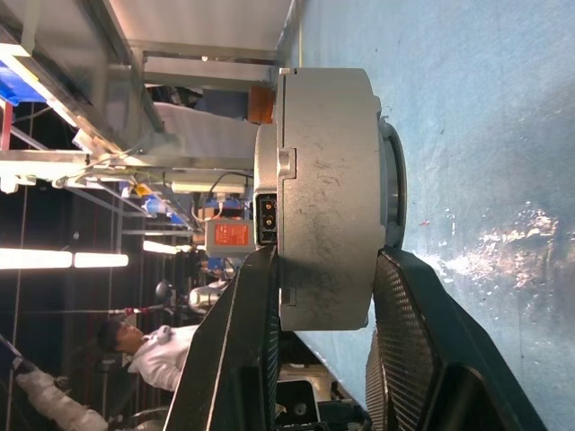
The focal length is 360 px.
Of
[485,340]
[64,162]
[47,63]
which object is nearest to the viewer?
[485,340]

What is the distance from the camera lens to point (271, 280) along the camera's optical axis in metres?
0.079

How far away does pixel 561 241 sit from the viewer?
0.483 ft

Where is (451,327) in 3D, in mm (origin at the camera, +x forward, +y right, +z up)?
(64, 31, -20)

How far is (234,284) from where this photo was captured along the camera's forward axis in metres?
0.078

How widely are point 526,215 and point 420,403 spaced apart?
139 mm

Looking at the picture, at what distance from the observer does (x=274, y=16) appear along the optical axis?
80.9cm

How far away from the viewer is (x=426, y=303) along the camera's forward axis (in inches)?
2.71

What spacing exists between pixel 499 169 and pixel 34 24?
544 millimetres

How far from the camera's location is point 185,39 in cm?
89.1

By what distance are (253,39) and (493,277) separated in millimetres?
872

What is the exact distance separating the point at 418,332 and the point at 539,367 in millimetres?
134

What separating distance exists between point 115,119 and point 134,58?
0.206m

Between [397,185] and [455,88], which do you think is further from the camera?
[455,88]

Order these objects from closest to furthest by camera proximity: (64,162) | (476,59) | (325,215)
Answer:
(325,215) → (476,59) → (64,162)

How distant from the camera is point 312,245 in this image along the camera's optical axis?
9.0cm

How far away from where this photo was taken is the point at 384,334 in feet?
0.280

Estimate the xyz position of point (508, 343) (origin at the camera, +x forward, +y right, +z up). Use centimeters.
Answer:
(17.3, 11.1, -6.3)

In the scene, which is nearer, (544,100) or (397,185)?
(397,185)

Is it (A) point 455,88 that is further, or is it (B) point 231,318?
(A) point 455,88

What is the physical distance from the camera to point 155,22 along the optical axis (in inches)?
32.57

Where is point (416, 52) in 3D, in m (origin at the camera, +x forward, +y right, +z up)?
(0.268, 0.102, 0.124)

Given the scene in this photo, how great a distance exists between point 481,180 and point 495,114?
1.41 inches
